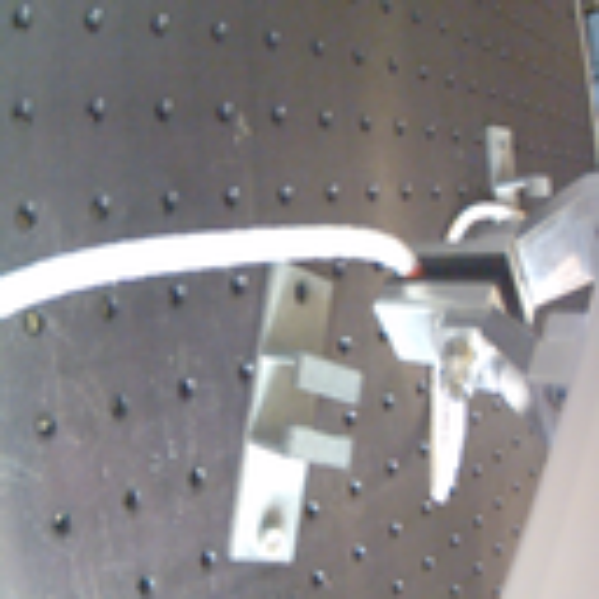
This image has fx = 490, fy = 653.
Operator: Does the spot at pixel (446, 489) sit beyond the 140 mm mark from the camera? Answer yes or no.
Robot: yes
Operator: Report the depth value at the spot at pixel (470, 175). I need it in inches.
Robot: 10.3 in
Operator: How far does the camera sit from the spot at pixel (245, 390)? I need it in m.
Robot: 0.176 m
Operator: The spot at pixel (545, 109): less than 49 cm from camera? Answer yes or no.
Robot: yes
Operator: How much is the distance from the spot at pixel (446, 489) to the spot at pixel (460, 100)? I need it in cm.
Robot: 16.0 cm
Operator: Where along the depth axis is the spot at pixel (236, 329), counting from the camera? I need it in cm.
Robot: 17.4 cm
